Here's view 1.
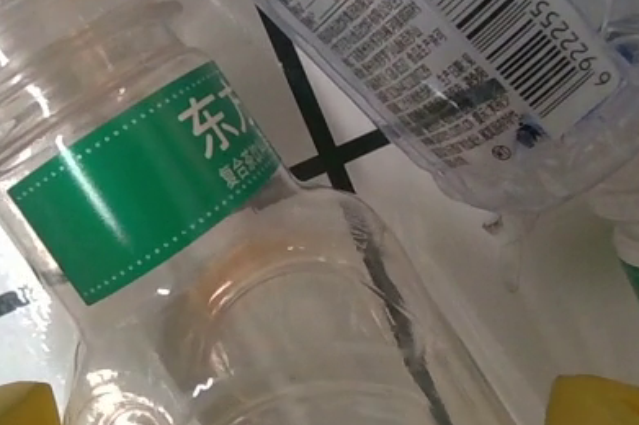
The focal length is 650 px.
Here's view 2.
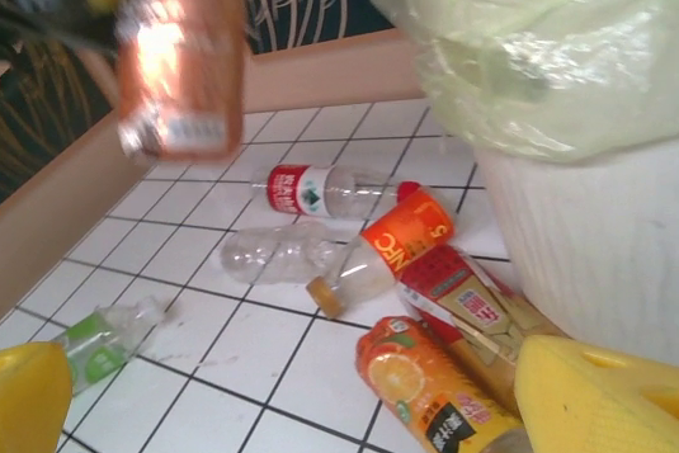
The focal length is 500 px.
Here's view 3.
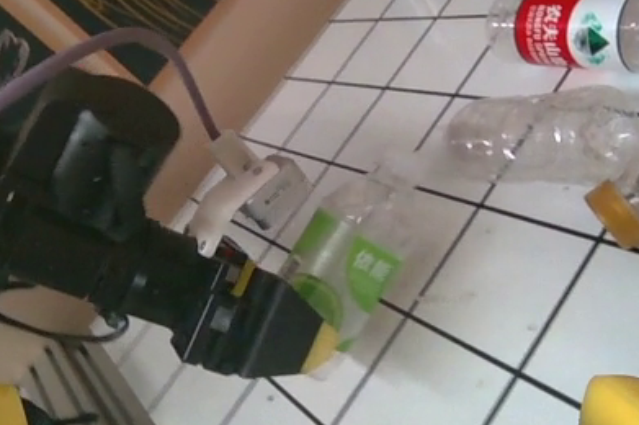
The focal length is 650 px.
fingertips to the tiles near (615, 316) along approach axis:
22.7 cm
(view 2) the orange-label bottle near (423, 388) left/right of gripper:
right
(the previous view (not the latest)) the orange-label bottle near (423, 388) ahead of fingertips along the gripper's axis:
17.2 cm
